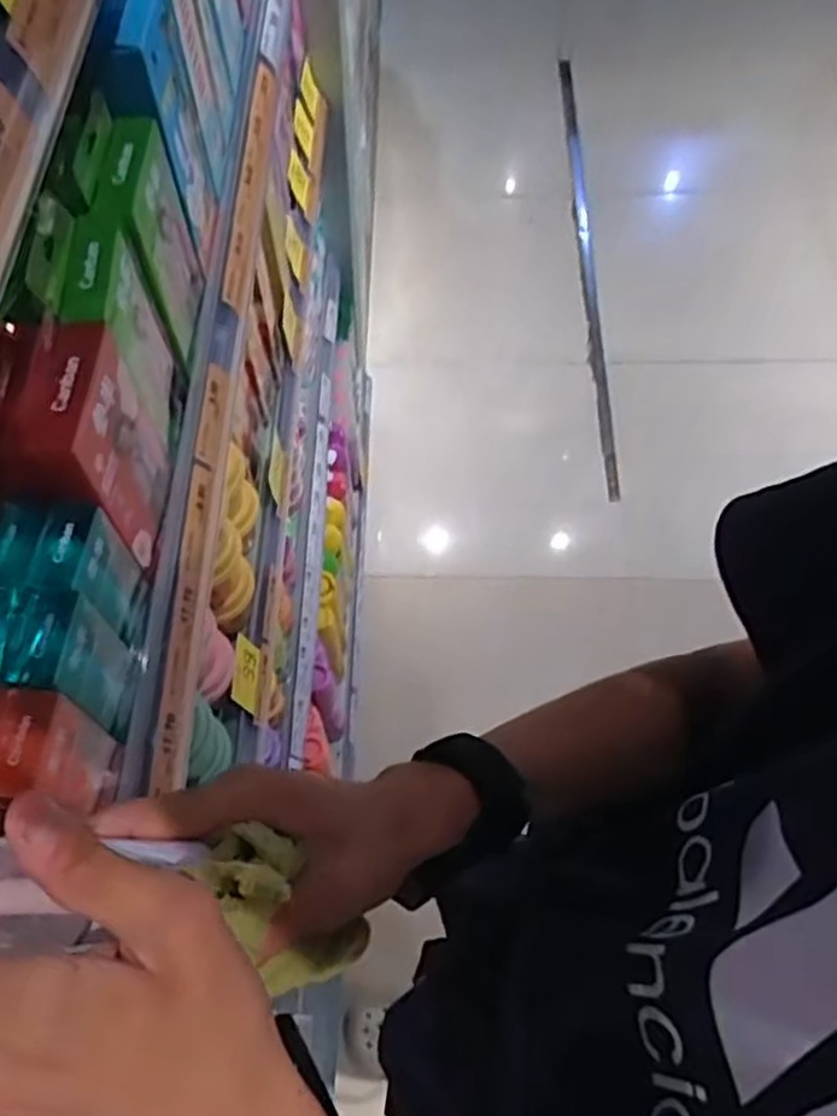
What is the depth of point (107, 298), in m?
0.483
